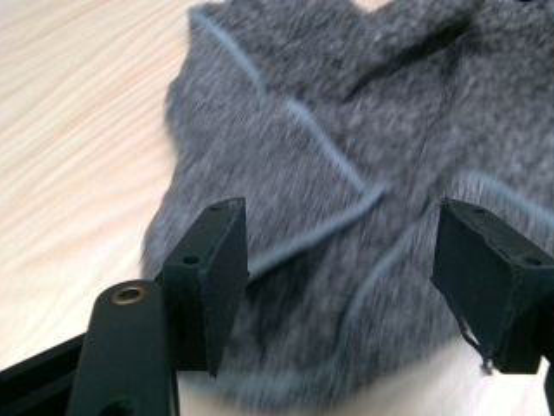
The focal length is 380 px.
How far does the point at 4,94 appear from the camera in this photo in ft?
0.805

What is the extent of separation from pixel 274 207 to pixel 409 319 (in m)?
0.076

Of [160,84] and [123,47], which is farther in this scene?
[123,47]

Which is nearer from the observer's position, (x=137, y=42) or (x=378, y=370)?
(x=378, y=370)

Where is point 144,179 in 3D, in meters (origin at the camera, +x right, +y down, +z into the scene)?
(-0.067, -0.015, 0.199)

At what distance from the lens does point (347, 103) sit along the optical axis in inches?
8.12

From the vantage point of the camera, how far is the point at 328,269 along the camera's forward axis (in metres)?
0.156

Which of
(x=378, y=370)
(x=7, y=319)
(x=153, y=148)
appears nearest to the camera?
(x=378, y=370)

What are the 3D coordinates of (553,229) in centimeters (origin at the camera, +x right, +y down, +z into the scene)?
(12.1, 1.0, 15.4)

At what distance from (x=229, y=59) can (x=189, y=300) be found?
7.68 inches

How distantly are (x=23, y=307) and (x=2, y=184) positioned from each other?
0.244ft

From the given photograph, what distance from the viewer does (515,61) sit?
0.200 m

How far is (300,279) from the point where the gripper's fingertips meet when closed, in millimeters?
48

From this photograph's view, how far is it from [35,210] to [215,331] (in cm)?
16.4

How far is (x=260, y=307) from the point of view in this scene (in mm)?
149

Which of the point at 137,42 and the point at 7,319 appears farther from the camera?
the point at 137,42

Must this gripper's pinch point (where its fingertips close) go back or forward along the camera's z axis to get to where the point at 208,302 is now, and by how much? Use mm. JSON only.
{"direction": "back", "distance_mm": 41}

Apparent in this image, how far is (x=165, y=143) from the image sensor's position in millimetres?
210

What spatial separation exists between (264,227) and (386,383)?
0.263 ft

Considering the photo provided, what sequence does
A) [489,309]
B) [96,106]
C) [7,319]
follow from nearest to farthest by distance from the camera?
[489,309]
[7,319]
[96,106]

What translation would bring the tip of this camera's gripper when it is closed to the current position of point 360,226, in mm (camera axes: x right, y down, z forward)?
(18, 1, 54)

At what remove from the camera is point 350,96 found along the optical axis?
208mm

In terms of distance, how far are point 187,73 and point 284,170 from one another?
0.098 metres

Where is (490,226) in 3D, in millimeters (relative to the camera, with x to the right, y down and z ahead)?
(48, 4, 80)

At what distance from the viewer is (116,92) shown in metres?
0.235

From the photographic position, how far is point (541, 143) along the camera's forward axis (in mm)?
175

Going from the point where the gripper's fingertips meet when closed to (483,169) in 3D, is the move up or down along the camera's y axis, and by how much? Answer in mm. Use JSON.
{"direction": "up", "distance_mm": 26}
